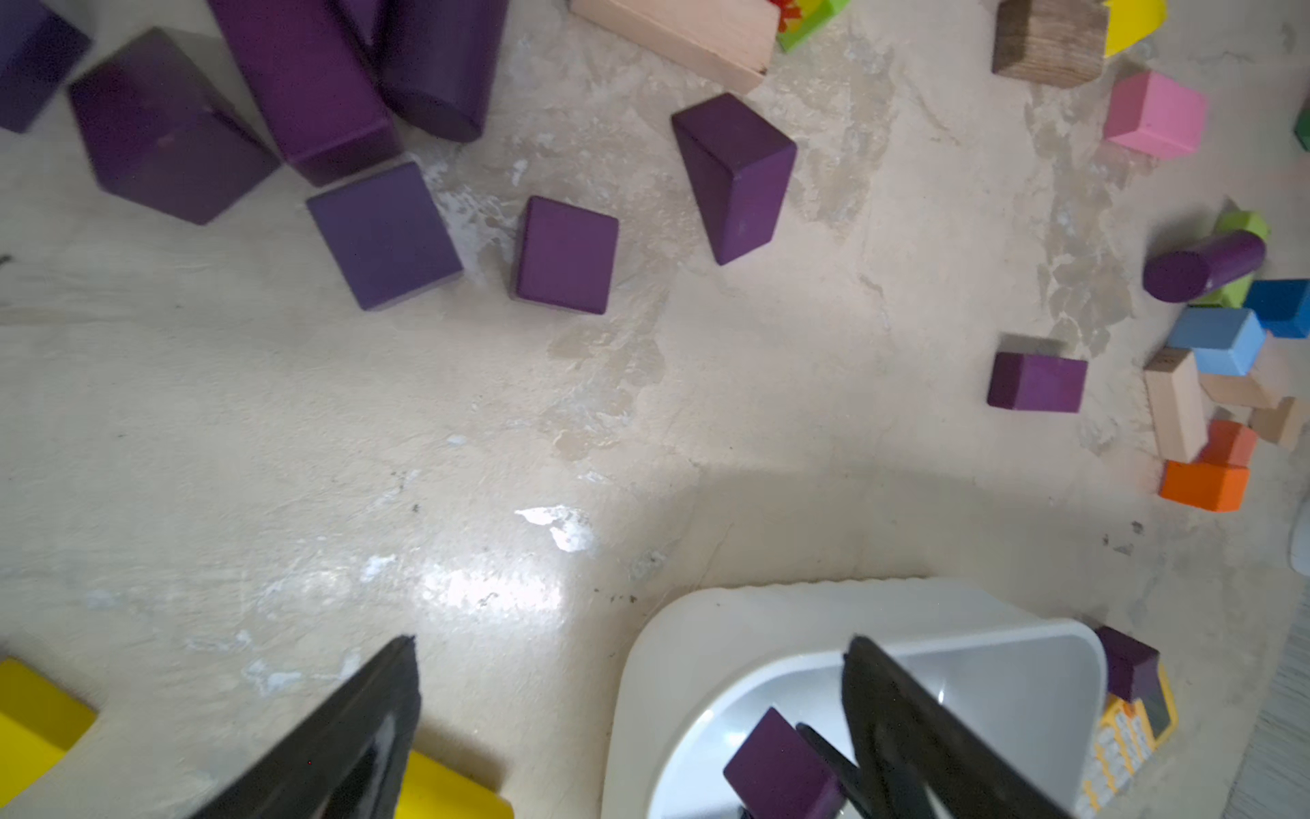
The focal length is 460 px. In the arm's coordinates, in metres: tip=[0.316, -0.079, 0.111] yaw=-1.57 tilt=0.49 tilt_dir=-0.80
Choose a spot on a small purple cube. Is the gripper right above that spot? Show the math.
Small purple cube: pixel (379, 220)
Going straight down, the gripper lands at: (548, 498)
Error right in the picture ~ -0.049 m
Error up in the picture ~ 0.091 m
Picture right, in the arm's axes = (cos(yaw), sin(yaw)) = (cos(-1.57), sin(-1.57)) = (0.001, -1.000)
Picture up, in the arm's axes = (-sin(yaw), cos(yaw)) = (1.000, 0.001)
Move = error right * picture right + error up * picture up = -0.049 * (0.001, -1.000) + 0.091 * (1.000, 0.001) = (0.091, 0.049) m
New position = tip + move = (0.316, -0.079) + (0.091, 0.049) = (0.407, -0.030) m
Distance to move = sqrt(0.091**2 + 0.049**2) = 0.103 m
Lined up (within 0.02 m)? 0.103 >= 0.02, so no
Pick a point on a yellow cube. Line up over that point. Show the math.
Yellow cube: pixel (439, 786)
Going straight down, the gripper lands at: (548, 498)
Error right in the picture ~ -0.045 m
Error up in the picture ~ -0.092 m
Picture right, in the arm's axes = (cos(yaw), sin(yaw)) = (cos(-1.57), sin(-1.57)) = (0.001, -1.000)
Picture up, in the arm's axes = (-sin(yaw), cos(yaw)) = (1.000, 0.001)
Move = error right * picture right + error up * picture up = -0.045 * (0.001, -1.000) + (-0.092) * (1.000, 0.001) = (-0.092, 0.045) m
New position = tip + move = (0.316, -0.079) + (-0.092, 0.045) = (0.224, -0.034) m
Distance to move = sqrt((-0.092)**2 + 0.045**2) = 0.102 m
Lined up before the move (within 0.02 m)? 0.102 >= 0.02, so no
